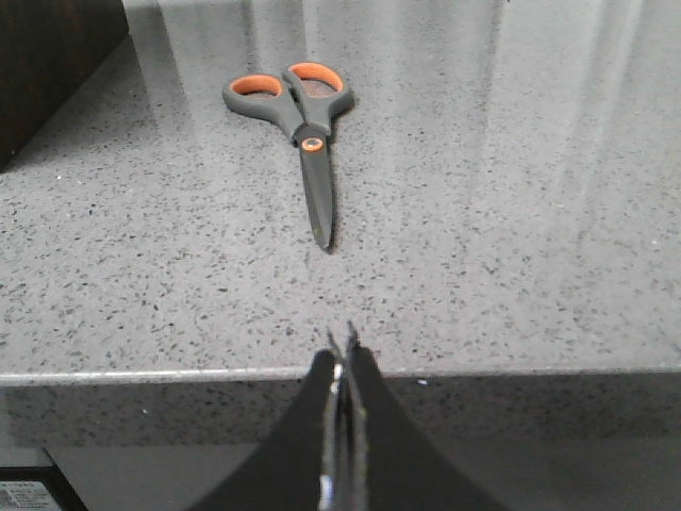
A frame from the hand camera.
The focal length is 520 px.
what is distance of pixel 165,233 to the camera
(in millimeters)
229 mm
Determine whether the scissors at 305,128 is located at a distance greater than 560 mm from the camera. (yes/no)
no
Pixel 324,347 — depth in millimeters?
176 mm
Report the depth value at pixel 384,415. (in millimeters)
85 mm
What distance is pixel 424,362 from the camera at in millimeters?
170 mm
